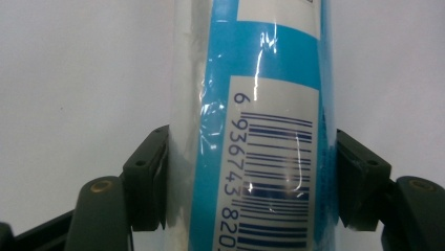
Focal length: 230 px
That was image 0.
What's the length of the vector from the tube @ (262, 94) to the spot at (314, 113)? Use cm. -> 1.7
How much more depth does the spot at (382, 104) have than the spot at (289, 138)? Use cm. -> 6.7
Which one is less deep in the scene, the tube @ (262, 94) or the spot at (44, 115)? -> tube @ (262, 94)
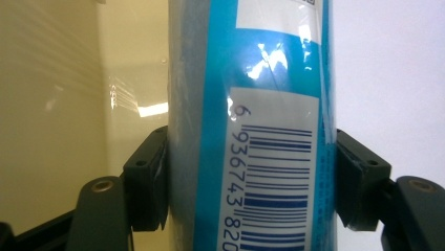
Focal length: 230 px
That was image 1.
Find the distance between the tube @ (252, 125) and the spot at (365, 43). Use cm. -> 34.0
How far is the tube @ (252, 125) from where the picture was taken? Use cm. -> 6.3
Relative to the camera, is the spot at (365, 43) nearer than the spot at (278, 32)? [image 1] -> no
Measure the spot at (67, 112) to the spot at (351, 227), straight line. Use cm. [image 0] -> 12.7
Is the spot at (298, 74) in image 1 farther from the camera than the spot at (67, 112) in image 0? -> no
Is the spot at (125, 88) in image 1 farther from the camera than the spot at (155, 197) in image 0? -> yes
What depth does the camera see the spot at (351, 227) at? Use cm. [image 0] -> 7.4
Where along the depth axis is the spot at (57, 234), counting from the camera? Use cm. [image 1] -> 6.2
